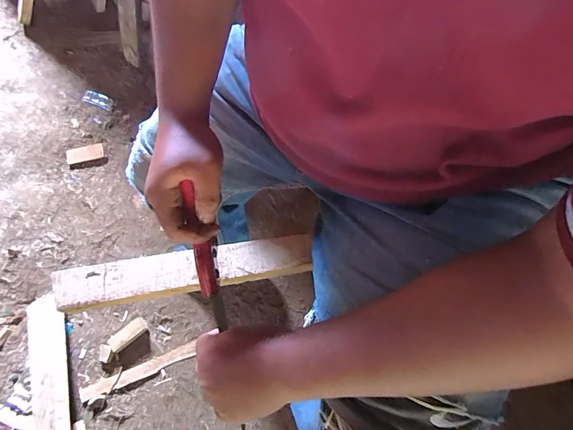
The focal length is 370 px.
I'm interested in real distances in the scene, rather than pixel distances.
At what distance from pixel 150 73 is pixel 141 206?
482 millimetres

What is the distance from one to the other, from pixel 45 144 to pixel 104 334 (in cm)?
66.1

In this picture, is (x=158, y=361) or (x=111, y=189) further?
(x=111, y=189)

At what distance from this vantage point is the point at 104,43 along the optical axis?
131.5 cm

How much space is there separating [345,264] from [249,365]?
0.138 meters

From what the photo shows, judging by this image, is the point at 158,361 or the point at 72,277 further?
the point at 158,361

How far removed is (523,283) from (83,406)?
1.155 metres

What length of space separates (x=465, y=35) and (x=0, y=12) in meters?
1.775

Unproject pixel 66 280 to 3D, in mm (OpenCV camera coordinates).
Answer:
(-295, 87, 495)

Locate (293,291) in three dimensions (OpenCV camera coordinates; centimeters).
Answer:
(2.1, 21.5, 103.7)

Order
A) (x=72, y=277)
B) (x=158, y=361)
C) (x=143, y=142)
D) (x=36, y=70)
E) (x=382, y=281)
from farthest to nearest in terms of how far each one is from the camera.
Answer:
(x=36, y=70), (x=158, y=361), (x=143, y=142), (x=72, y=277), (x=382, y=281)

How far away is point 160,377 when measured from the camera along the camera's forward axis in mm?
1029

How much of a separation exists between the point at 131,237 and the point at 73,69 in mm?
670

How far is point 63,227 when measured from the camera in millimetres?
1166

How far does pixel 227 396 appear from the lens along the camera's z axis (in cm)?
34.7

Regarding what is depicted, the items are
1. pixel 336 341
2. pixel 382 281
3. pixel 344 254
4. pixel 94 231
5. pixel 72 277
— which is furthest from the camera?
pixel 94 231

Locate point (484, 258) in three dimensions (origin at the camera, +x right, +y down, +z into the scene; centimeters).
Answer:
(13.1, 2.9, 24.5)

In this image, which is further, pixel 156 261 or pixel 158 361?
pixel 158 361

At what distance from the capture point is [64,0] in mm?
1293

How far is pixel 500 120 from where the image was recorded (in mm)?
217

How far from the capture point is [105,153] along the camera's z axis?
1.232m

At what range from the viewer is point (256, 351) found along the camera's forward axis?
334mm

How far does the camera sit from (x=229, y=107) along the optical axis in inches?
18.37
